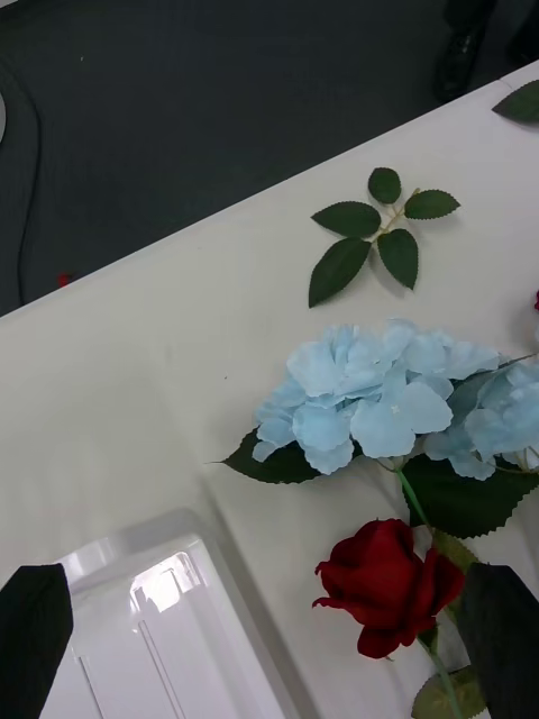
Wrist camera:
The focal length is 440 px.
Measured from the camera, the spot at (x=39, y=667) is 3.5 inches away.
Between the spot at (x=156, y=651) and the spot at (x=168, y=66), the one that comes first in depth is the spot at (x=156, y=651).
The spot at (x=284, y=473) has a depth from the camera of 13.6 inches.
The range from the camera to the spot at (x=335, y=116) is 54.4 inches.
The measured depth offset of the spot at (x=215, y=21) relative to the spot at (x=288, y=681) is 48.3 inches.
